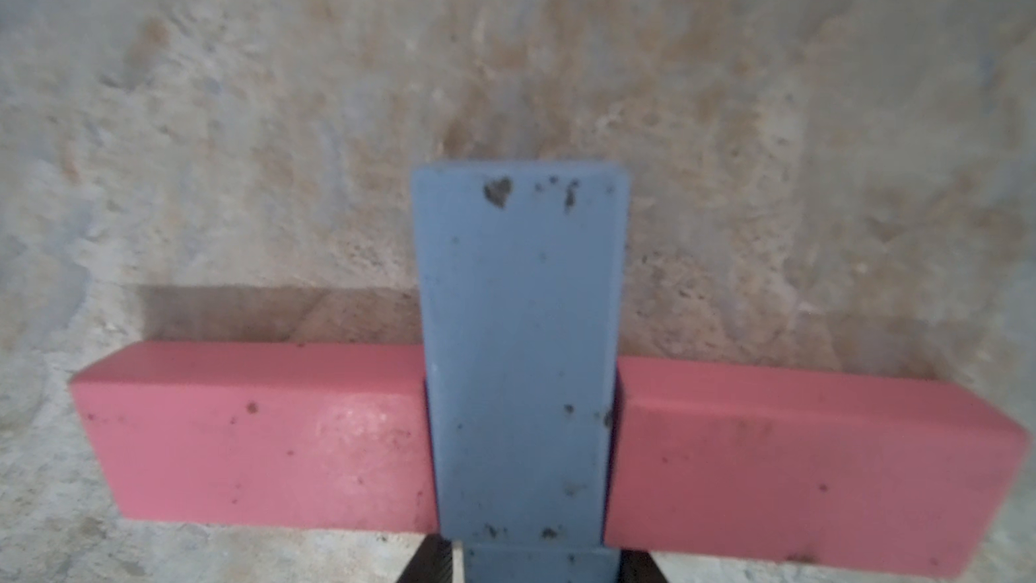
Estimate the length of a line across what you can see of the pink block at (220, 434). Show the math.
Physical span ≈ 5.9 cm
Edge pixels: (87, 431), (428, 439)
Span in the image = sqrt((428 - 87)^2 + (439 - 431)^2) = 341 px
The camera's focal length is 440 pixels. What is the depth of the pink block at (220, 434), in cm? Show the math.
Distance from the camera = focal length * physical span / span in the image = 440 * 5.9 / 341 = 7.6 cm
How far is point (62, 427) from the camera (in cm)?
9.6
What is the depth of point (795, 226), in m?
0.071
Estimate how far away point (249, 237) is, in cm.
7.8
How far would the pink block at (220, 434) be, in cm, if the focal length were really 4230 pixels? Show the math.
Distance from the camera = focal length * physical span / span in the image = 4230 * 5.9 / 341 = 73.2 cm
